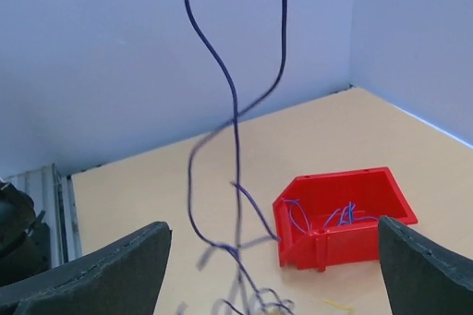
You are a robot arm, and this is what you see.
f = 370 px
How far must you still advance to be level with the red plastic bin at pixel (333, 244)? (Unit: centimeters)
15.5
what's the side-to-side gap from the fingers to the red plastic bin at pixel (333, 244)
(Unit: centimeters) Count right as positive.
6.8
